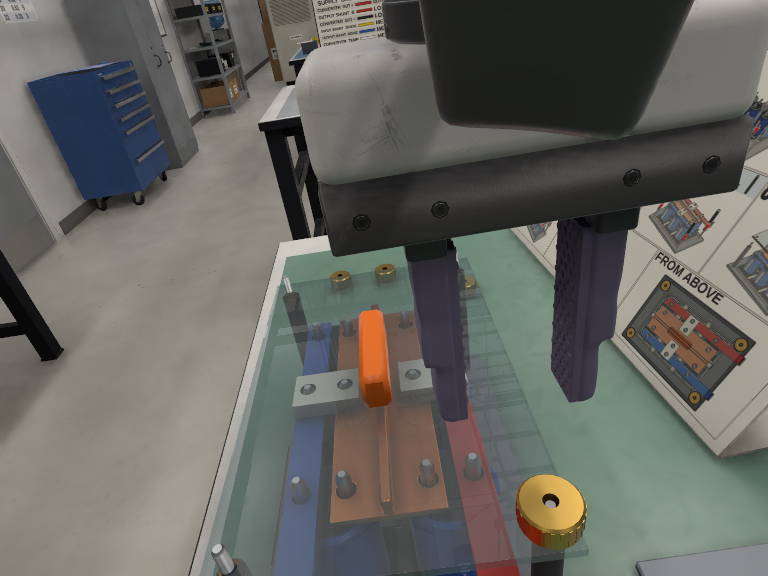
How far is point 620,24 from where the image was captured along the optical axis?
0.042 meters

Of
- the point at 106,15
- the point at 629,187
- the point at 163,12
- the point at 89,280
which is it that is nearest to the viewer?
the point at 629,187

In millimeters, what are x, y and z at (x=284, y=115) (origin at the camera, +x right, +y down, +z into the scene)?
(-347, -601, 1700)

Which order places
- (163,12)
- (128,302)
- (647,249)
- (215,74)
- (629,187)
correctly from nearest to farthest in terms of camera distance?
(629,187)
(647,249)
(128,302)
(163,12)
(215,74)

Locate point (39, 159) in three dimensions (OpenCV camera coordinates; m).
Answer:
(-2.356, -0.879, 3.335)

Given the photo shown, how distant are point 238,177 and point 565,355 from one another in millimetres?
4220

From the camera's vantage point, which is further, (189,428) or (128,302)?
(128,302)

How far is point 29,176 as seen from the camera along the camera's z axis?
321.3 centimetres

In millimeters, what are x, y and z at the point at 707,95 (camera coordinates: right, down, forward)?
(77, -46, 116)

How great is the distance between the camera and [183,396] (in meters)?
1.799

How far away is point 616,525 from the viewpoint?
1.070ft

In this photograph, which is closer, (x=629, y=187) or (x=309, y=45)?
(x=629, y=187)

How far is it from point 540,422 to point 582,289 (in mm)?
280

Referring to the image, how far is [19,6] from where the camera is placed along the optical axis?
3.373m

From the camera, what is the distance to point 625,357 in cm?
45.9

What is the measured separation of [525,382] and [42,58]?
4.401 m

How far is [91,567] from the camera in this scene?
1271 millimetres

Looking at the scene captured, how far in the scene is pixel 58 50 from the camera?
3739 millimetres

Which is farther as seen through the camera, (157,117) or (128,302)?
(157,117)

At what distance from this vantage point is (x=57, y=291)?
8.898 ft

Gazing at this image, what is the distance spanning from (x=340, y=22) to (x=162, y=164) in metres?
2.631

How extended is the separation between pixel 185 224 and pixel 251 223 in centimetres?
51.7

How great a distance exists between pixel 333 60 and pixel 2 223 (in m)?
3.659
